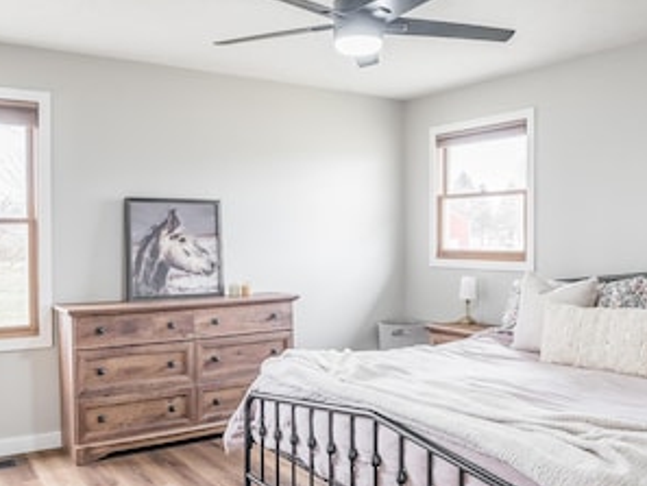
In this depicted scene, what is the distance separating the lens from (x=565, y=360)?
3.43 m

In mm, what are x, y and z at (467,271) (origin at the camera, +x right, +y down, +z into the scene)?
(1151, 225, 5309)

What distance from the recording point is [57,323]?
4.29m

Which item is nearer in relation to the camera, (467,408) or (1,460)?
(467,408)

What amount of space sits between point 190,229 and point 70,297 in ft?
2.99

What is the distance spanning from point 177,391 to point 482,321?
233cm

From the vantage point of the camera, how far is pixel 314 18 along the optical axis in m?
3.71

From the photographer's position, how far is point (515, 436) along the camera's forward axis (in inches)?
83.5

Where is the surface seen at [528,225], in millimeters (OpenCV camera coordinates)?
(1479, -126, 4784)

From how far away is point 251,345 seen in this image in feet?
15.1

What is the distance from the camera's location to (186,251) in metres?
4.74

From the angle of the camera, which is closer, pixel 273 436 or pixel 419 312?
pixel 273 436

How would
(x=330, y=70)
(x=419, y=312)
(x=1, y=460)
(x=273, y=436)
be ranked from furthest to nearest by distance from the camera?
(x=419, y=312), (x=330, y=70), (x=1, y=460), (x=273, y=436)

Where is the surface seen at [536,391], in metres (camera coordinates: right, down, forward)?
(0.93, 0.64, 2.88)

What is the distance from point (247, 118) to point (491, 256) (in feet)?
7.03

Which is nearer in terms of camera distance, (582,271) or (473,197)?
(582,271)

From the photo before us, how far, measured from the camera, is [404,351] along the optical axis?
12.2 ft

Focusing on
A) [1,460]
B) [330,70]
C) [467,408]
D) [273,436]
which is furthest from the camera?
[330,70]

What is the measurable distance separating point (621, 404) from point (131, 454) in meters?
2.90

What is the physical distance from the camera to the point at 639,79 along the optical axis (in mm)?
4105

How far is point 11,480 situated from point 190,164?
2.29 meters

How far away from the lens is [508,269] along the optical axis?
4962mm

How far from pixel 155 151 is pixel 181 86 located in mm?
514
